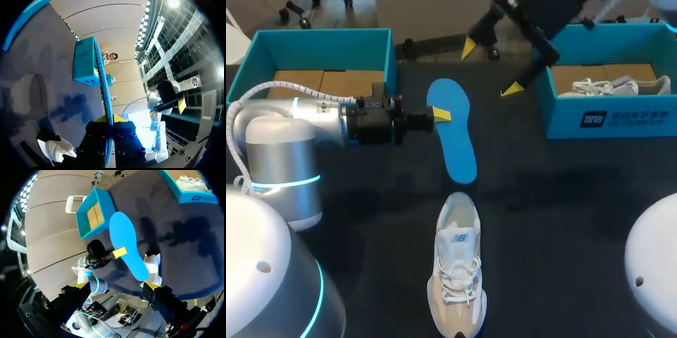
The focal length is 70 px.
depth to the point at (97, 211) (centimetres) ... 56.5
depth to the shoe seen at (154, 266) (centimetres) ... 33.1
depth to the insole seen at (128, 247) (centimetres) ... 22.2
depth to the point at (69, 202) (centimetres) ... 103.6
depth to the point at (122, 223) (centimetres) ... 21.1
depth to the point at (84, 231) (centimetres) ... 64.8
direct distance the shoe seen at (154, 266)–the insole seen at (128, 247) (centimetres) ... 20.3
